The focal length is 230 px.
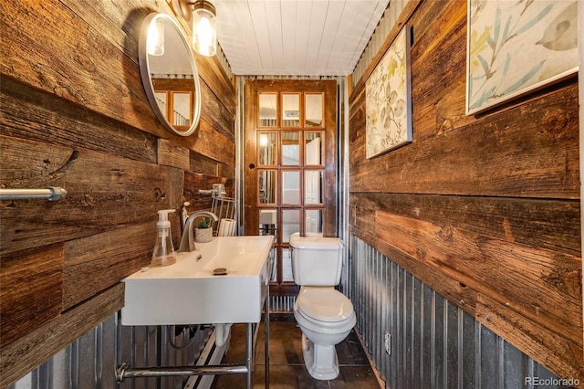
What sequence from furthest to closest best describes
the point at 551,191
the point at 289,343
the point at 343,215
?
the point at 343,215, the point at 289,343, the point at 551,191

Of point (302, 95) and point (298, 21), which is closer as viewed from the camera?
point (298, 21)

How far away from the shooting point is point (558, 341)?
51cm

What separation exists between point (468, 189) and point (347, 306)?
113 centimetres

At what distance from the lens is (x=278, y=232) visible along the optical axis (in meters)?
2.28

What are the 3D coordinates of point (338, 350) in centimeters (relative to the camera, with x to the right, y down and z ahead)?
(38, 125, 182)

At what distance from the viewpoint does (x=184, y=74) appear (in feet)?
3.95

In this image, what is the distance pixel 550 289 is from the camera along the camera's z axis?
0.52 m

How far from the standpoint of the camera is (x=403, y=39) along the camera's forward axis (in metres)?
1.16

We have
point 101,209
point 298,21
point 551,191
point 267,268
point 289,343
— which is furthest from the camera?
point 289,343

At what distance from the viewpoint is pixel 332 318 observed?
142 cm

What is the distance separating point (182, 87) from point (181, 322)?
1.09 meters

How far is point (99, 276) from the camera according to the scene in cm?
71

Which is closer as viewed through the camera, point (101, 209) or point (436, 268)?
point (101, 209)

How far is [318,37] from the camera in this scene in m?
1.72

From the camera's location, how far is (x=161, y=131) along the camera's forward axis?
1.01m

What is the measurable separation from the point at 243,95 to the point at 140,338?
6.81 feet

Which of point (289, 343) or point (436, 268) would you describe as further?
point (289, 343)

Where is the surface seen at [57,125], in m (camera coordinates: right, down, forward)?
(-0.61, -0.18, 0.58)

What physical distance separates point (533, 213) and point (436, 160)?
40cm

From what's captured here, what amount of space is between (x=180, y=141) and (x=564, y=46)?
53.6 inches

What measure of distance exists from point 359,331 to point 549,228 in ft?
5.71

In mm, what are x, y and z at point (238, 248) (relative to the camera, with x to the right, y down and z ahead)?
(-315, 321, 1334)
